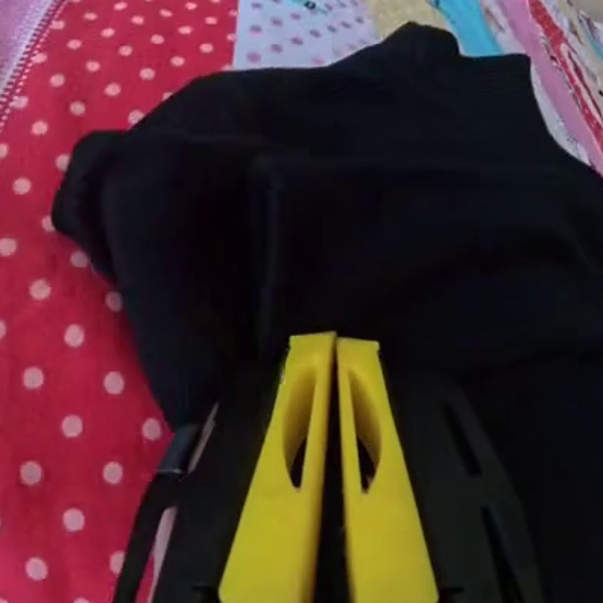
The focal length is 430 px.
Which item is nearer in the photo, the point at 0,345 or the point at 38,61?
the point at 0,345

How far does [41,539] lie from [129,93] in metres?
0.196

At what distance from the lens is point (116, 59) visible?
0.648 feet

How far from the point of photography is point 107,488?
0.130 m

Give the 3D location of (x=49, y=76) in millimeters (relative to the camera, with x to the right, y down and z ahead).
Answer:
(-124, -112, 177)

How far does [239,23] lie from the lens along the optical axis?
0.812ft

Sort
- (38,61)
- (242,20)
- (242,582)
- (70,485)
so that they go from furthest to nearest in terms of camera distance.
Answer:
(242,20)
(38,61)
(70,485)
(242,582)

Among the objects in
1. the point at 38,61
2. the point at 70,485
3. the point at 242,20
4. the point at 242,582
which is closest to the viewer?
the point at 242,582

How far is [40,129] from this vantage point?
0.165 meters

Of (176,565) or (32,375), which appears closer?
(176,565)

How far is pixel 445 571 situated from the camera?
2.33 inches

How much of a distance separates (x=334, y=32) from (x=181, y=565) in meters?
0.332

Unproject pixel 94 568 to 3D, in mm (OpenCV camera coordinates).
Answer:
(-72, 87, 117)

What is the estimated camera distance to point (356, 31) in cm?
29.9

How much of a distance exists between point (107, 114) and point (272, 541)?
19.5cm

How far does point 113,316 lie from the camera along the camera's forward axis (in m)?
0.152

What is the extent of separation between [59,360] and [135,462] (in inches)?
1.76

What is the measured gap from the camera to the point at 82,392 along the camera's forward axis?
0.452 ft

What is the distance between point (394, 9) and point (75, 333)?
39.5 cm

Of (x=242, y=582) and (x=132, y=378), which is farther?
(x=132, y=378)

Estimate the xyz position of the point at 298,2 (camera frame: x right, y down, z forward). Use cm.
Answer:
(-0.6, -22.7, 28.4)

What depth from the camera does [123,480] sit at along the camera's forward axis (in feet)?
0.438

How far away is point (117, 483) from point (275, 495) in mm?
85
